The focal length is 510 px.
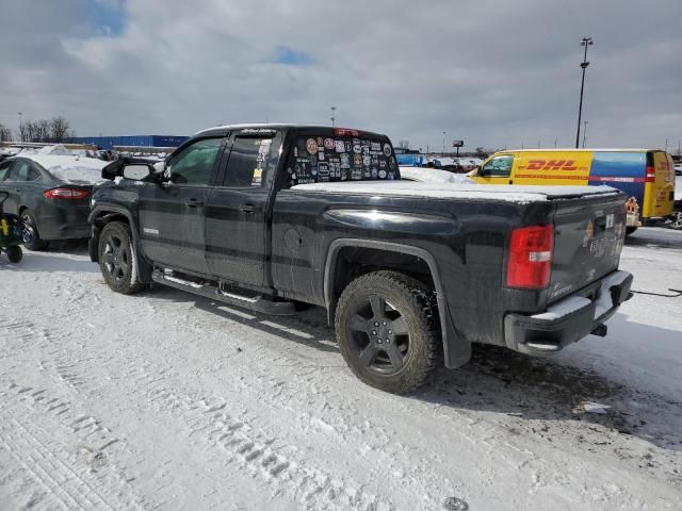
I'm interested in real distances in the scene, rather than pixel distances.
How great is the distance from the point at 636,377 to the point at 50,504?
3.93 metres

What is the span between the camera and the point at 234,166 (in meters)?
4.47

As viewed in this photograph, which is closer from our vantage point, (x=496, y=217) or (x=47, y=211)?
(x=496, y=217)

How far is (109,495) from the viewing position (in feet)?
7.94

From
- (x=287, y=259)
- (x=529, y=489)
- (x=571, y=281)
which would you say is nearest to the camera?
(x=529, y=489)

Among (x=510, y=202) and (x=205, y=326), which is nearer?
(x=510, y=202)

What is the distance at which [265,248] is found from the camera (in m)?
4.09

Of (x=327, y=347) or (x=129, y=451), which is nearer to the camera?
(x=129, y=451)

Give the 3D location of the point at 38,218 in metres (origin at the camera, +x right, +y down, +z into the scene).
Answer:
(-4.73, -0.58, 7.98)

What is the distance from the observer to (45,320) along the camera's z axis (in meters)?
4.86

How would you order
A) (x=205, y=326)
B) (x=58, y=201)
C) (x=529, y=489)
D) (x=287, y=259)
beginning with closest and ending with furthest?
(x=529, y=489), (x=287, y=259), (x=205, y=326), (x=58, y=201)

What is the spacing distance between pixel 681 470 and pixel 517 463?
34.5 inches

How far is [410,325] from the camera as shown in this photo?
331cm

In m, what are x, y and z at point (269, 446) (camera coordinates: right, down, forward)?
(-0.40, 1.07, 2.86)

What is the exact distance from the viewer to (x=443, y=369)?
13.2ft

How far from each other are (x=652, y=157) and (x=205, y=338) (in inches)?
422

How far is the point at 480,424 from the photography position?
10.5 feet

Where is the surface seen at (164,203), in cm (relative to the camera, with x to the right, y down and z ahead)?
(-175, -51, 505)

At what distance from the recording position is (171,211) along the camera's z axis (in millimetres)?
4977

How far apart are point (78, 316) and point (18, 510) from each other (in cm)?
299

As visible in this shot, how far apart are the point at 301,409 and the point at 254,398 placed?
1.15 feet

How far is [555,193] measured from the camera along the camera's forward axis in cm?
292

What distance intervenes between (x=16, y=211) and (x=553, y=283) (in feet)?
28.5
